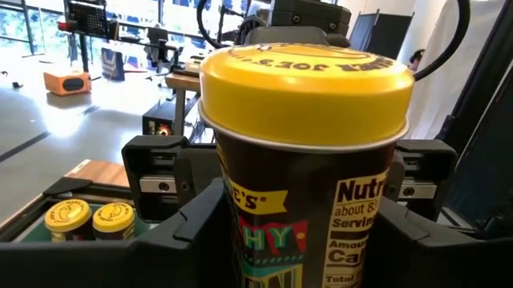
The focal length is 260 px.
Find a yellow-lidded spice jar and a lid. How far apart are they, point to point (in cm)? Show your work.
Yellow-lidded spice jar: pixel (115, 215), depth ≈ 35.1 cm
Lid: pixel (294, 94), depth ≈ 5.1 cm
Difference across the image ≈ 22.8 cm
Depth difference = 35.1 − 5.1 = 30.0 cm
Total distance = √(difference across the image² + depth difference²) = √(22.8² + 30.0²) = 37.7 cm
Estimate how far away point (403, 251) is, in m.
0.060
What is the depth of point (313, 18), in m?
0.192
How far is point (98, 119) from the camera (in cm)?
287.9
